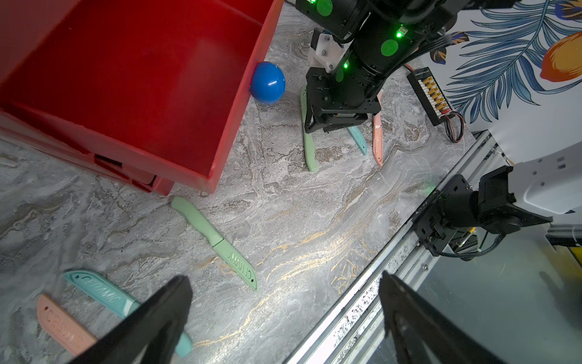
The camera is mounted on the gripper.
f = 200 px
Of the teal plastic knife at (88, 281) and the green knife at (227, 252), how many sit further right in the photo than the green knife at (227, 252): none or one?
none

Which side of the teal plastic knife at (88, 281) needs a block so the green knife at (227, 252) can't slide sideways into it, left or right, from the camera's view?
right

